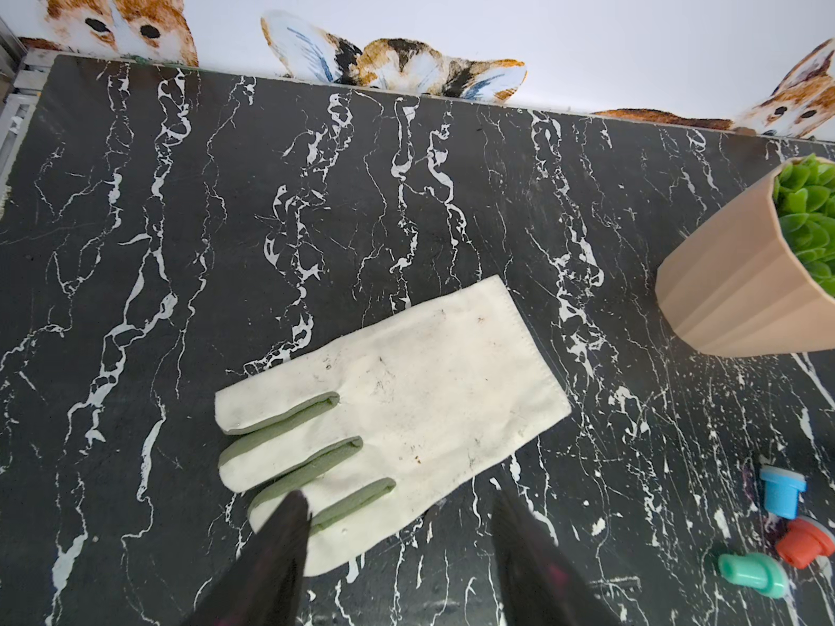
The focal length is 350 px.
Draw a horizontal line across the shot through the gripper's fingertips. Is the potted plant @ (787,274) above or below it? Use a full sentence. In the shot, the potted plant @ (787,274) is above the gripper's fingertips.
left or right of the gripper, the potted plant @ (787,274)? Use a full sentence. To grasp the potted plant @ (787,274), the jaws have to slide right.
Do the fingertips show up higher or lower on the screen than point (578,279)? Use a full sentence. The fingertips are lower in the picture.
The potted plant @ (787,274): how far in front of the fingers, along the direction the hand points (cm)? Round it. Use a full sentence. The forward distance from the fingertips along the approach axis to the potted plant @ (787,274) is 16 cm.
